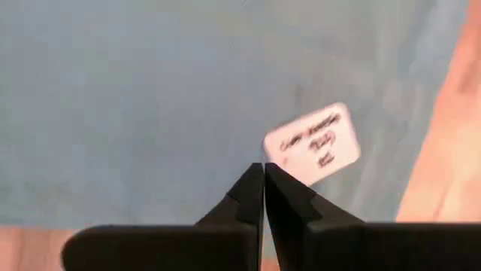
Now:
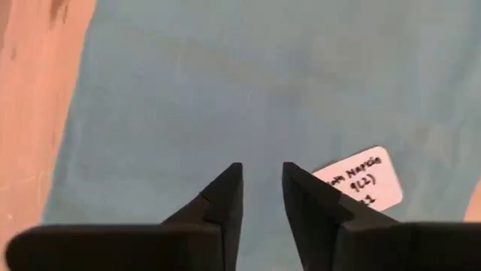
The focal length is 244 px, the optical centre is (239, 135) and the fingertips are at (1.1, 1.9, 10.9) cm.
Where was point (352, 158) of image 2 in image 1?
[314, 114]
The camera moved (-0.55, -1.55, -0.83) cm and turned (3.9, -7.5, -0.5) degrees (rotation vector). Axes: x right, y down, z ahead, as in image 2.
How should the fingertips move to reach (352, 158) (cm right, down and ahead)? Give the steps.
In image 1: (314, 114)
Lens distortion: small
Without the rotation = (314, 114) rotated by (-3.9, 7.5, 0.5) degrees = (350, 131)
Disparity in y = 131 - 158 = -27 px
Pixels from centre = 131 - 135 = -4 px
Depth = (focal length * move down - pixels from centre * move ahead) / disparity = (244 * (-1.55) - (-4) * (-0.83)) / (-27) = (-378.2 - 3.32) / (-27) = -381.52 / (-27) = 14.1 cm
Right of the camera = (x - centre x) * depth / focal length = (352 - 239) * 14.1 / 244 = 6.5 cm
Down from the camera = (y - centre y) * depth / focal length = (158 - 135) * 14.1 / 244 = 1.3 cm
Offset = (right, down, depth) - fingertips = (6.5, 1.3, 14.1) - (1.1, 1.9, 10.9) = (5.4, -0.6, 3.2) cm
Is that point where the fingertips would close? no
